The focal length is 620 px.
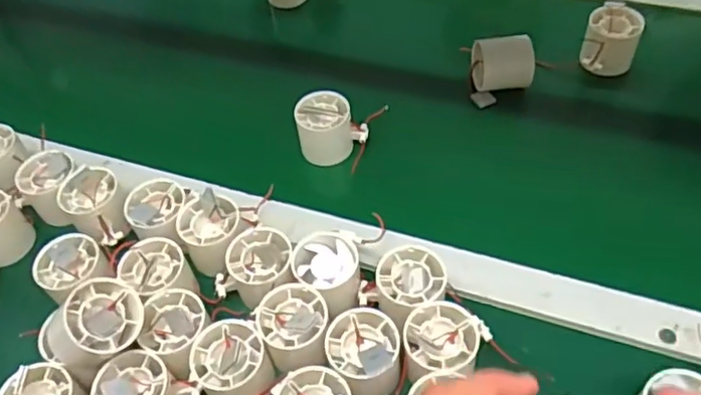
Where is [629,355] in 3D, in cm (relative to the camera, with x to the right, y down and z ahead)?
(21.4, 12.1, 47.9)

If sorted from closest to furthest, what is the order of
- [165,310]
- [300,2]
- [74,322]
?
1. [74,322]
2. [165,310]
3. [300,2]

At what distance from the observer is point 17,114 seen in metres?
1.038

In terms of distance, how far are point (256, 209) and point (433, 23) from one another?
513 millimetres

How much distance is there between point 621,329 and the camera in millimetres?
490

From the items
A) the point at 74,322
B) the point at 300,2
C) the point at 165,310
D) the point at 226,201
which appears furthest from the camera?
the point at 300,2

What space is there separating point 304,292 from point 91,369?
165 millimetres

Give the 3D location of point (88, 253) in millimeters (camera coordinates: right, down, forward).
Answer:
(-220, 47, 514)

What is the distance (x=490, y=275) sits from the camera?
0.512 m

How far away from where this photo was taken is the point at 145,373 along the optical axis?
1.477 ft

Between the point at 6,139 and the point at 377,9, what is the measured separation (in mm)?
550

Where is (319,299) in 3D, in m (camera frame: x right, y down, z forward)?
(-0.024, 0.078, 0.473)

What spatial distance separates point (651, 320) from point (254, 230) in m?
0.326

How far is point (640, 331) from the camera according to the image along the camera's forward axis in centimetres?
48.8

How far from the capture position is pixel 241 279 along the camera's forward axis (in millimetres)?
499

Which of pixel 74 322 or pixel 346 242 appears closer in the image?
pixel 74 322

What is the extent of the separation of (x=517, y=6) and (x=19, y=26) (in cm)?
80.9

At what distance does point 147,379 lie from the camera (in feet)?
1.477

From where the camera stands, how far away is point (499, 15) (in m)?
0.909

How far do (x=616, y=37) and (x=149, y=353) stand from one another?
0.539 m

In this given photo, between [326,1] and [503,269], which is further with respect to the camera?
[326,1]

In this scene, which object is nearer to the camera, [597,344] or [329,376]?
[329,376]

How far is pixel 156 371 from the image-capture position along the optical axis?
45.5 cm
